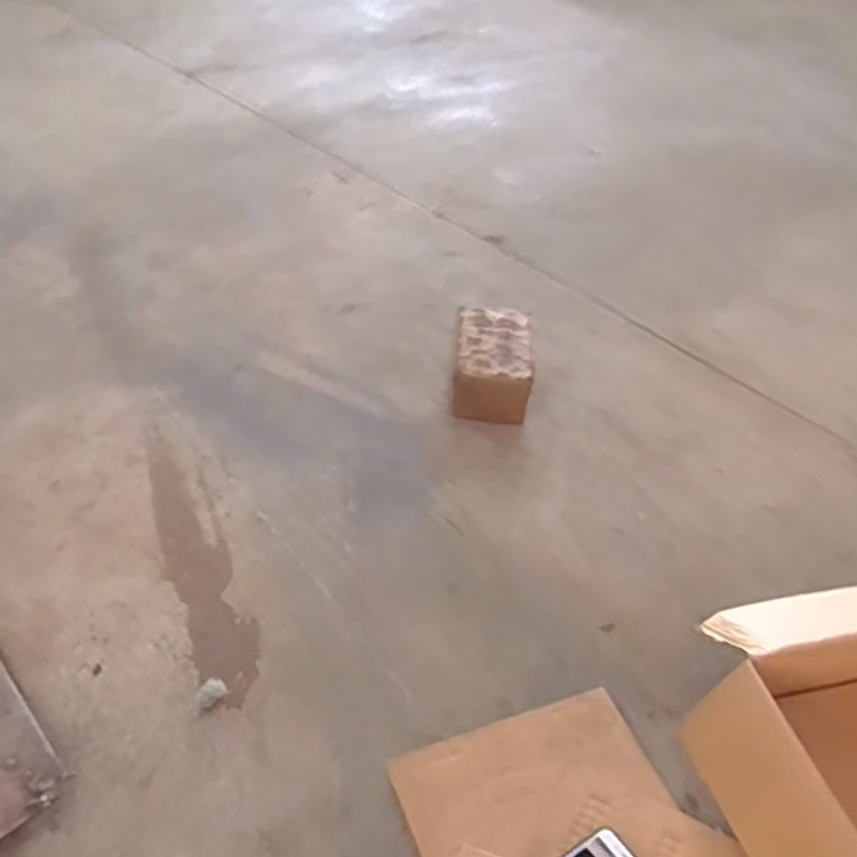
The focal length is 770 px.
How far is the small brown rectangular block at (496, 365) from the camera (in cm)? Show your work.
Edge pixels: (493, 309), (493, 424)
Physical span ≈ 19.6 cm
Apparent span = 424 − 309 = 115 px
Distance = focal length × physical span / apparent span = 770 × 19.6 / 115 = 131.2 cm
